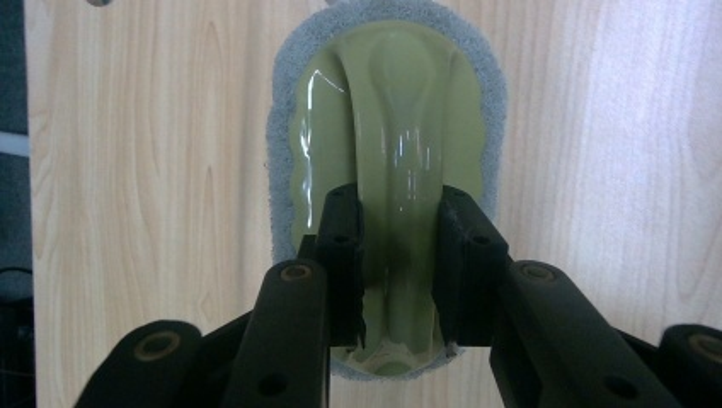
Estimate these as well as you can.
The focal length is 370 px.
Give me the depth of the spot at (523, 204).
19.8 centimeters
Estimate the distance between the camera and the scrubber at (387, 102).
9.3 centimeters
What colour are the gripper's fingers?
The gripper's fingers are black.
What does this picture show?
It shows a gripper's jaws on either side of the handle of a green scrubber with a grey pad, seen from above against a pale wooden surface.
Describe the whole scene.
A black two-fingered gripper is positioned around the raised handle of a glossy olive-green scrubber with a rough grey pad. The scrubber is over a light wood-grain surface, and a darker area is visible past the surface's left edge.
